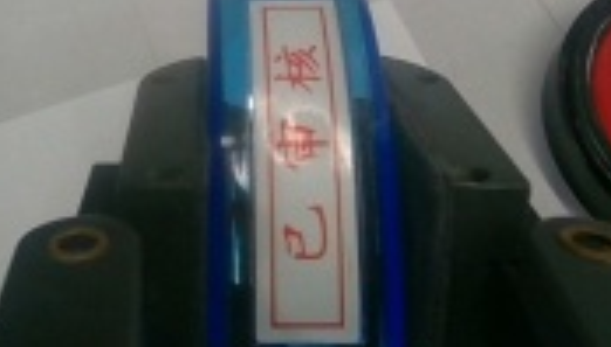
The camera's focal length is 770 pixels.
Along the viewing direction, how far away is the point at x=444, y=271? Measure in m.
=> 0.077 metres
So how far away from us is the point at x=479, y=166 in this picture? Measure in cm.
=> 7.8 centimetres
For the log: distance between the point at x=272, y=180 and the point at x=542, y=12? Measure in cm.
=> 12.9 centimetres
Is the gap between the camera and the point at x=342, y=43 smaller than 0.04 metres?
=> no
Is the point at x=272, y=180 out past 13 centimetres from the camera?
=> no
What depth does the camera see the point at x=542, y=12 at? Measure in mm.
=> 186 millimetres
